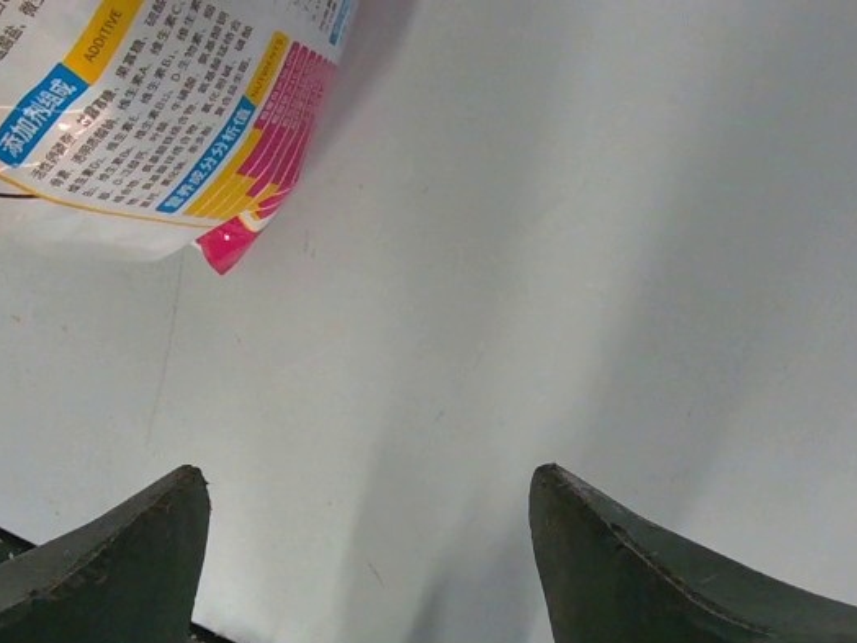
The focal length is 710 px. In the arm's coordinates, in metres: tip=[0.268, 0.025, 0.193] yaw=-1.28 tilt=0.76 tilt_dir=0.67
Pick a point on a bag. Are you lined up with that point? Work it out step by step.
Bag: at (48, 113)
Where the gripper would land, going straight down: (507, 359)
Gap right in the image ≈ -0.097 m
Gap up in the image ≈ 0.085 m
Image right, in the arm's axes = (cos(yaw), sin(yaw)) = (cos(-1.28), sin(-1.28)) = (0.287, -0.958)
Image up, in the arm's axes = (-sin(yaw), cos(yaw)) = (0.958, 0.287)
Move = gap right · image right + gap up · image up = -0.097 · (0.287, -0.958) + 0.085 · (0.958, 0.287) = (0.054, 0.117) m
Target = tip + move = (0.268, 0.025) + (0.054, 0.117) = (0.322, 0.142) m
Distance to move = √(0.054² + 0.117²) = 0.129 m
Lined up (within 0.02 m)? 0.129 ≥ 0.02, so no
